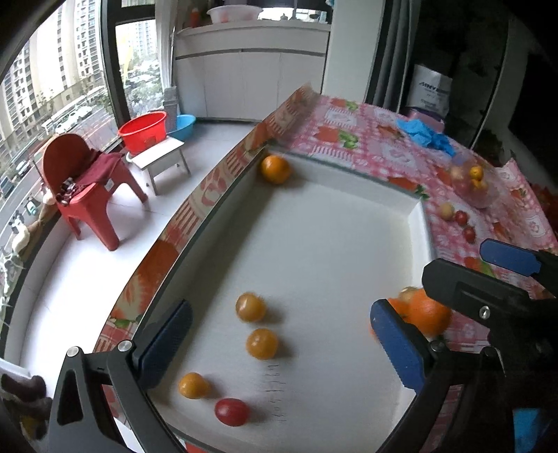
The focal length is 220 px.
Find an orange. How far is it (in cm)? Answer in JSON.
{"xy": [274, 167], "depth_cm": 23.9}
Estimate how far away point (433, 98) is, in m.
0.87
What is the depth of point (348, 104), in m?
0.52
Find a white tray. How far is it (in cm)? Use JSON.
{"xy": [332, 241], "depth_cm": 21.4}
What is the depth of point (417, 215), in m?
0.22
